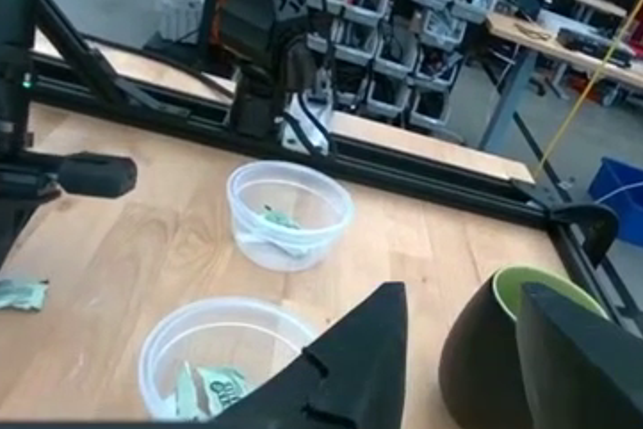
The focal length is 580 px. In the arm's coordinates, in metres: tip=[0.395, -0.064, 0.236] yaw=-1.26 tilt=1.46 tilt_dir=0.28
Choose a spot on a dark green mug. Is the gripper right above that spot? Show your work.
Dark green mug: pixel (481, 380)
Going straight down, the gripper lands: below the picture
Gap right in the picture ≈ 0.096 m
Gap up in the picture ≈ 0.180 m
Picture right, in the arm's axes = (cos(yaw), sin(yaw)) = (cos(-1.26), sin(-1.26)) = (0.306, -0.952)
Picture up, in the arm's axes = (-sin(yaw), cos(yaw)) = (0.952, 0.306)
Move = gap right * picture right + gap up * picture up = 0.096 * (0.306, -0.952) + 0.180 * (0.952, 0.306) = (0.201, -0.036) m
Target = tip + move = (0.395, -0.064) + (0.201, -0.036) = (0.596, -0.100) m
Distance to move = sqrt(0.201^2 + (-0.036)^2) = 0.204 m
Lined up (within 0.02 m)? 0.204 >= 0.02, so no
